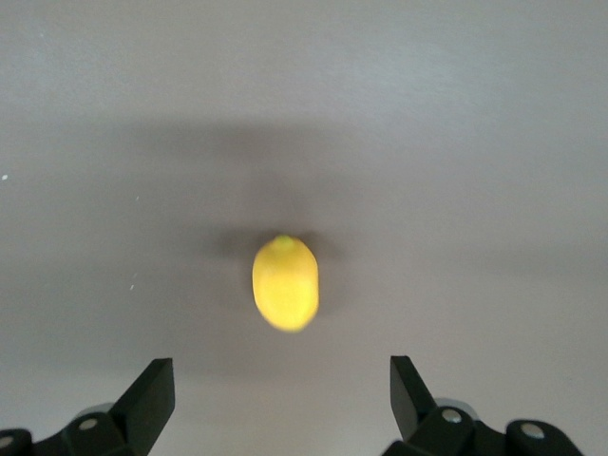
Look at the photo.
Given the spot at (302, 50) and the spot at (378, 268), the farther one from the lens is the spot at (378, 268).
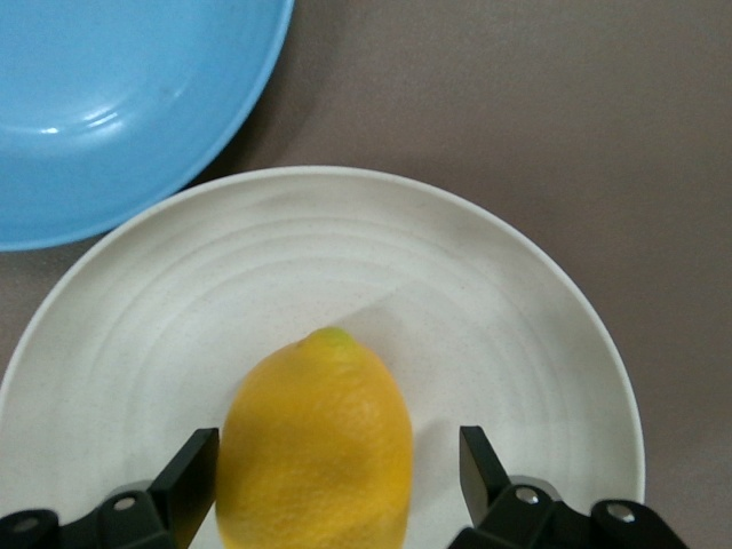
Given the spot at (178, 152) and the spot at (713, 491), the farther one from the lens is the spot at (713, 491).
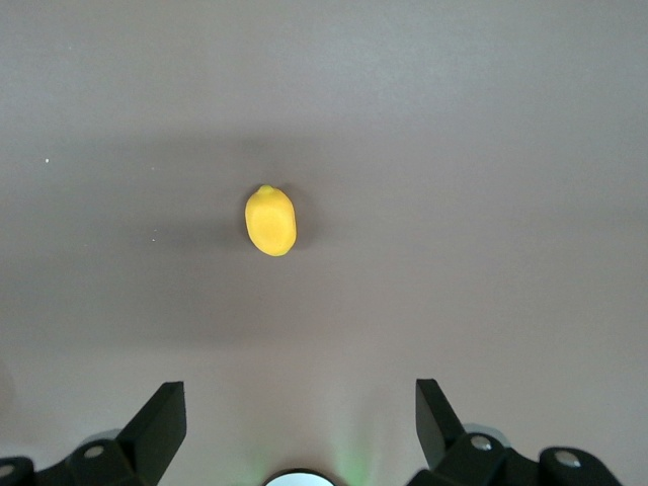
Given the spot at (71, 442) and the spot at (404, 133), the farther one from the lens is the spot at (71, 442).
